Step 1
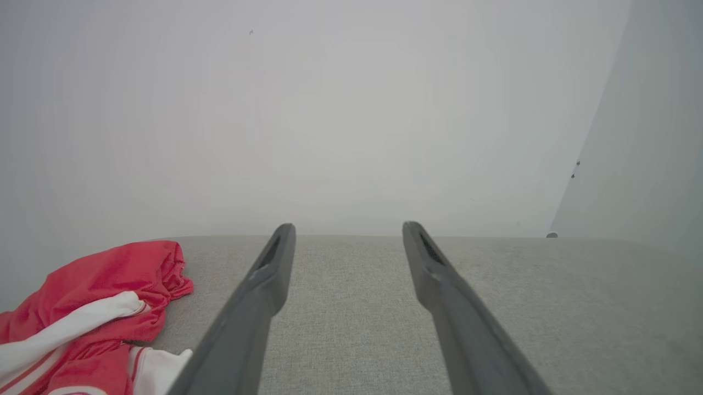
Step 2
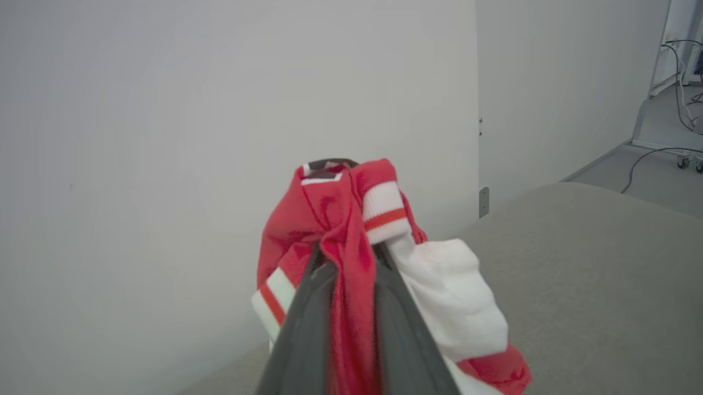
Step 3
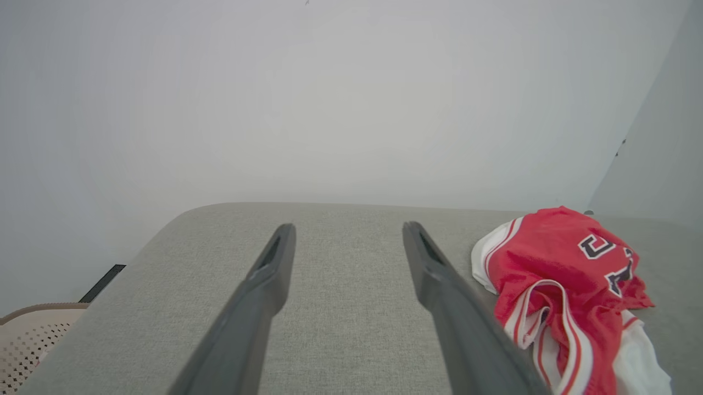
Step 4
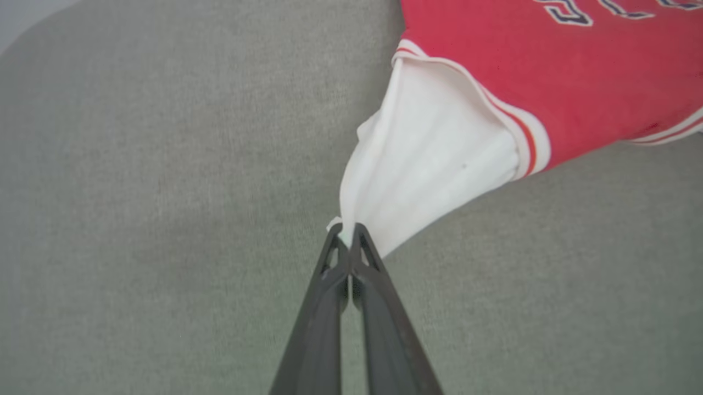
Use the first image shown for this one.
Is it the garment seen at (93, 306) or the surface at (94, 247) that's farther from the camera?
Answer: the surface at (94, 247)
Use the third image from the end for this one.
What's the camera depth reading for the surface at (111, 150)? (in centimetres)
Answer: approx. 35.3 cm
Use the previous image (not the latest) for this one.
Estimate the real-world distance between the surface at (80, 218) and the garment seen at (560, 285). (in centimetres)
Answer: approx. 97.7 cm
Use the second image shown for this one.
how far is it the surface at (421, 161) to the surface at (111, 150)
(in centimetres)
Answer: approx. 55.3 cm
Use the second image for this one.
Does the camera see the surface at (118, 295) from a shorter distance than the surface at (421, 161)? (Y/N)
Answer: Y
